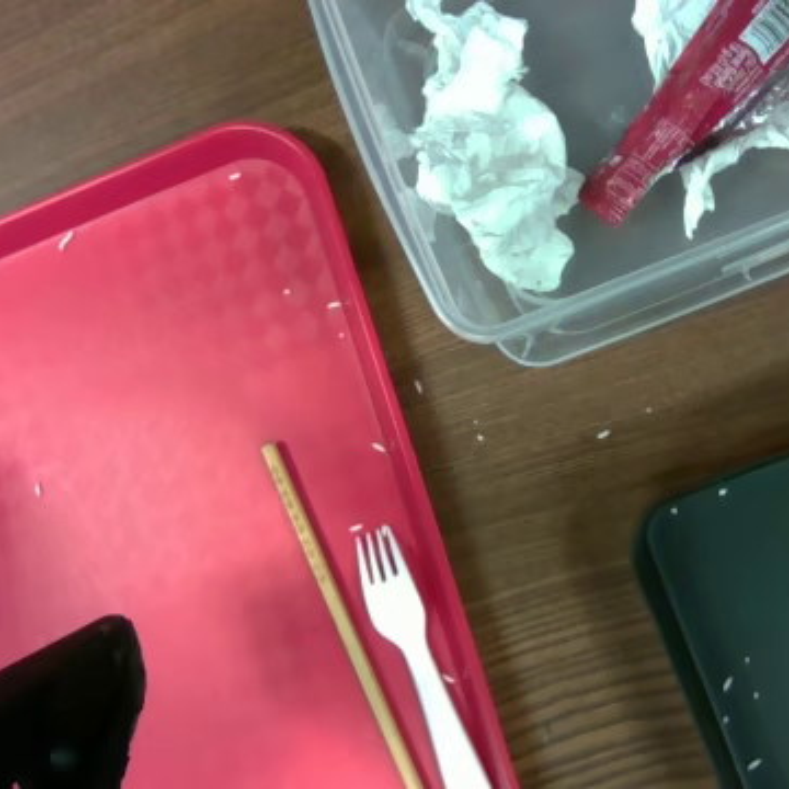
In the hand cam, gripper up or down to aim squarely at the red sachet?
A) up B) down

A) up

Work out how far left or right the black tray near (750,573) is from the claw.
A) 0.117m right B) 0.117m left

A) 0.117m right

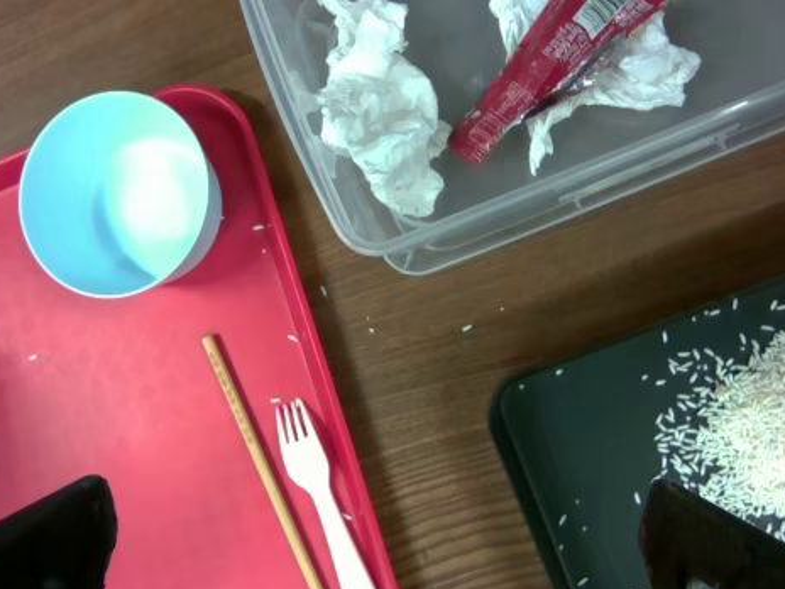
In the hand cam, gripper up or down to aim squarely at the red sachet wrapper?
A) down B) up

B) up

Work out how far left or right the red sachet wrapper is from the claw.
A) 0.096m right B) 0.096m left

A) 0.096m right

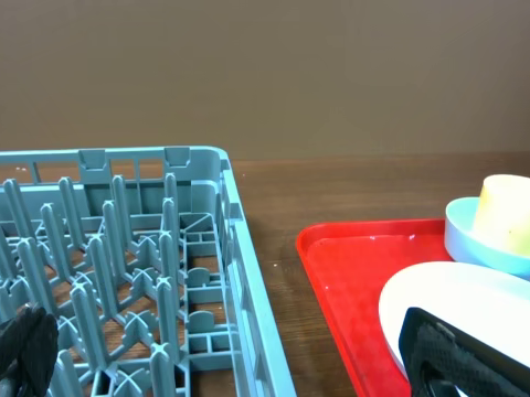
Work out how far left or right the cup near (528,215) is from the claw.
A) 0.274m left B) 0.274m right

B) 0.274m right

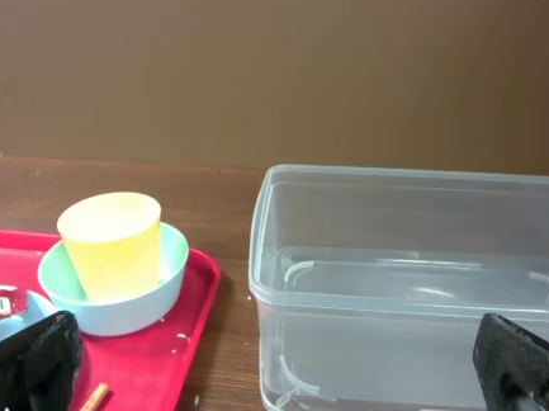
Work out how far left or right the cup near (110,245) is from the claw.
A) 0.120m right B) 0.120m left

B) 0.120m left

